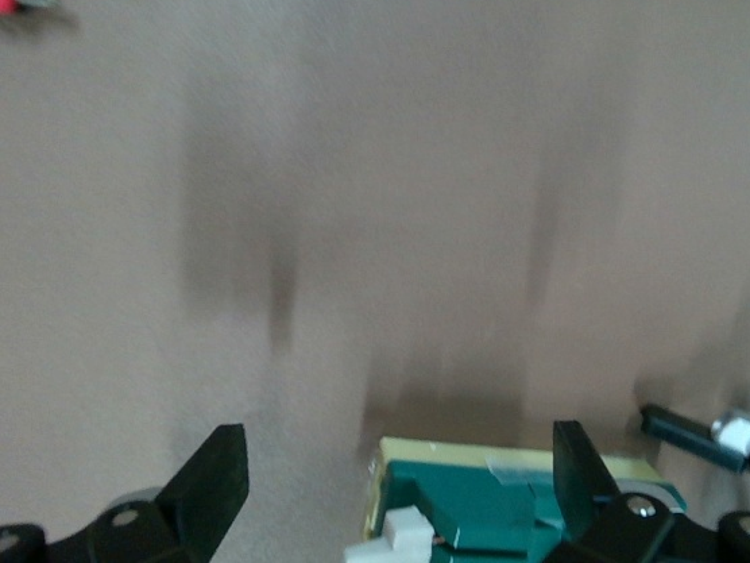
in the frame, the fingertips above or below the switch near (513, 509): above
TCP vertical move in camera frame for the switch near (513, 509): down
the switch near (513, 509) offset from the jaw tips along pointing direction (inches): 0.3
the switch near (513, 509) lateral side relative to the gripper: right
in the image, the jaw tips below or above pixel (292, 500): above
